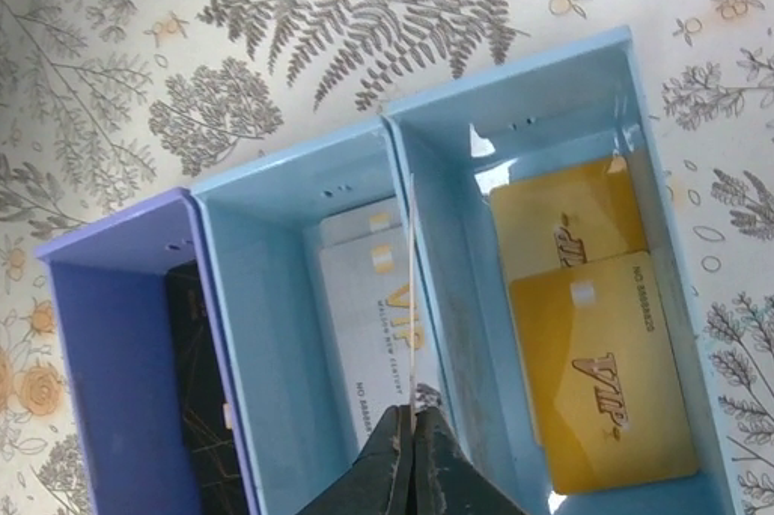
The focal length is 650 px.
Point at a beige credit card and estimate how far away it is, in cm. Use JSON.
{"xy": [610, 416], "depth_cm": 24.7}
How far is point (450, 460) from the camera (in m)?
0.105
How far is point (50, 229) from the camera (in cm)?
34.6
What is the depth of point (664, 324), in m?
0.241
